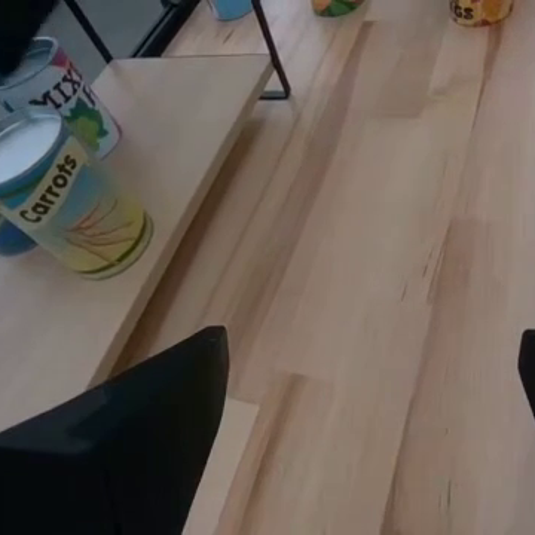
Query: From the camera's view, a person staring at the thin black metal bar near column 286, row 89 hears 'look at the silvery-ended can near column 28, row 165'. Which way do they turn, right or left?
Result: Left
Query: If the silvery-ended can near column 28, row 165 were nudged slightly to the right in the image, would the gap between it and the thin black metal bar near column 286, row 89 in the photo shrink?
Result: Yes
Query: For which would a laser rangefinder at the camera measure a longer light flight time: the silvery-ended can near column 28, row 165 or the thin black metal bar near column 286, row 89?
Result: The thin black metal bar
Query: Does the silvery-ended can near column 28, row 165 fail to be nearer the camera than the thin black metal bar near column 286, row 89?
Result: No
